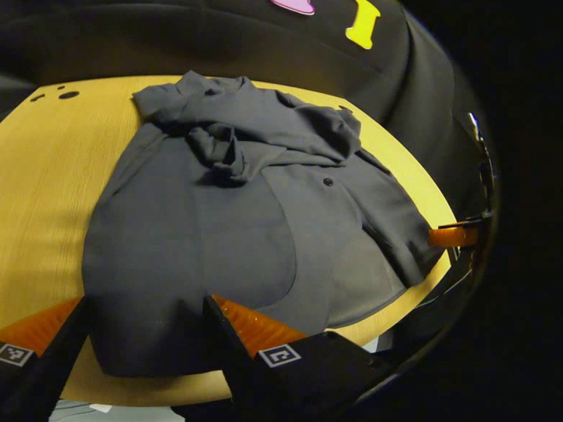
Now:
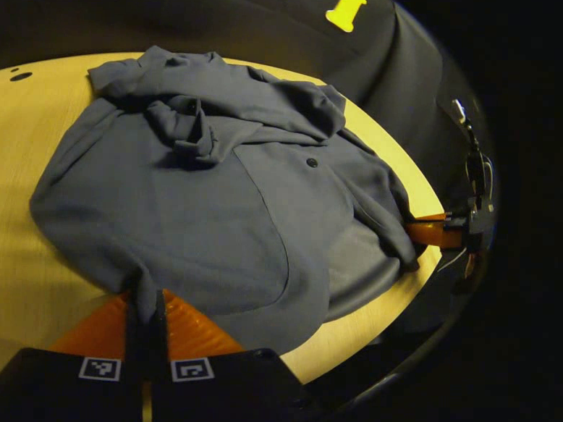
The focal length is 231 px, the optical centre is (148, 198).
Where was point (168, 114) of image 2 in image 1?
[207, 139]
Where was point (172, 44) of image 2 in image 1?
[206, 68]
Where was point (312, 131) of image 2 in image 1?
[330, 153]
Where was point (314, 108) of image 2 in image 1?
[332, 132]
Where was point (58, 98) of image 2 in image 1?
[108, 119]
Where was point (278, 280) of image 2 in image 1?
[295, 277]
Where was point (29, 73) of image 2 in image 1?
[76, 92]
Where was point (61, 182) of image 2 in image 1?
[118, 195]
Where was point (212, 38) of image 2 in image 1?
[242, 61]
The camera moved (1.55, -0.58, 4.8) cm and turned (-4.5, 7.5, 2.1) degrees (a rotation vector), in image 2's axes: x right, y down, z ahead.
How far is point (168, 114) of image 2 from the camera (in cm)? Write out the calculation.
In image 1: (207, 139)
Lens distortion: too large to triangulate
Depth ≈ 24.8 cm
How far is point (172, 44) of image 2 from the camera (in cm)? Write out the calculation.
In image 1: (206, 68)
Lens distortion: too large to triangulate
Depth ≈ 48.8 cm
